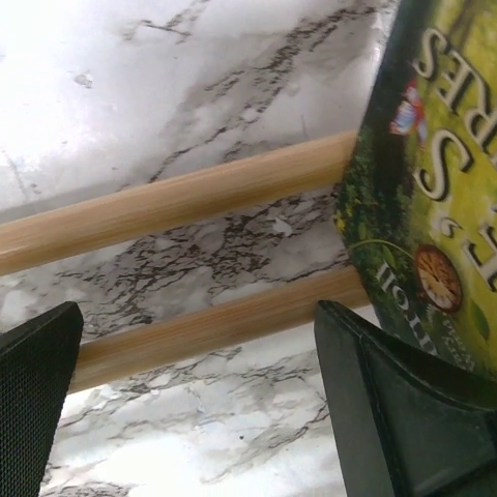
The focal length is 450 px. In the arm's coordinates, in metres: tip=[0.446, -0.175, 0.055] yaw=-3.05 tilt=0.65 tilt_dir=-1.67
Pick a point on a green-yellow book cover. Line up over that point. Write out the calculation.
Green-yellow book cover: at (496, 206)
Where the gripper would land: (186, 276)
Error right in the picture ~ 0.047 m
Error up in the picture ~ 0.043 m
Picture right, in the arm's axes = (cos(yaw), sin(yaw)) = (cos(-3.05), sin(-3.05)) = (-0.996, -0.091)
Picture up, in the arm's axes = (-sin(yaw), cos(yaw)) = (0.091, -0.996)
Move = error right * picture right + error up * picture up = 0.047 * (-0.996, -0.091) + 0.043 * (0.091, -0.996) = (-0.043, -0.047) m
Target = tip + move = (0.446, -0.175) + (-0.043, -0.047) = (0.403, -0.222) m
Length of the move = sqrt((-0.043)**2 + (-0.047)**2) = 0.064 m
Already lined up (within 0.02 m)? 0.064 >= 0.02, so no
